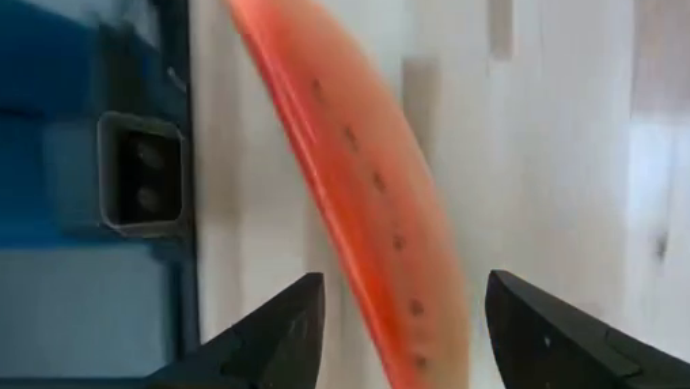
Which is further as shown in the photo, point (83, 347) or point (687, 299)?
point (83, 347)

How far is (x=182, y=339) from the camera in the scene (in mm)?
238

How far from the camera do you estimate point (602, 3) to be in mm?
176

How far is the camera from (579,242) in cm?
17.8

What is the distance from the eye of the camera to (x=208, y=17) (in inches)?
9.19

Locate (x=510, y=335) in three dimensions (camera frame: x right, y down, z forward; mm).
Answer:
(35, 30, 91)

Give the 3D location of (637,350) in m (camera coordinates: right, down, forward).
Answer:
(0.045, 0.024, 0.064)

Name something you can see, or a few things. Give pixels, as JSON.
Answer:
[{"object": "red watermelon slice", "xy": [367, 227]}]

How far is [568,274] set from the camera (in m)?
0.18

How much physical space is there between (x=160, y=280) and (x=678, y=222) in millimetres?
247

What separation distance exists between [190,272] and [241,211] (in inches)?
1.74

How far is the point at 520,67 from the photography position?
18.6 centimetres

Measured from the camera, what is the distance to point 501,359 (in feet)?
0.31

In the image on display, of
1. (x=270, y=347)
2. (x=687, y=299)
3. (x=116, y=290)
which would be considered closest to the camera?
(x=270, y=347)

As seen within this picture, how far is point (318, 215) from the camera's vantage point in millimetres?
215

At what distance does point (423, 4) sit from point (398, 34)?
1.7 cm

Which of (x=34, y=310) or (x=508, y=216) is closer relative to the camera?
(x=508, y=216)

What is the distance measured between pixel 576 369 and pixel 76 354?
0.28m
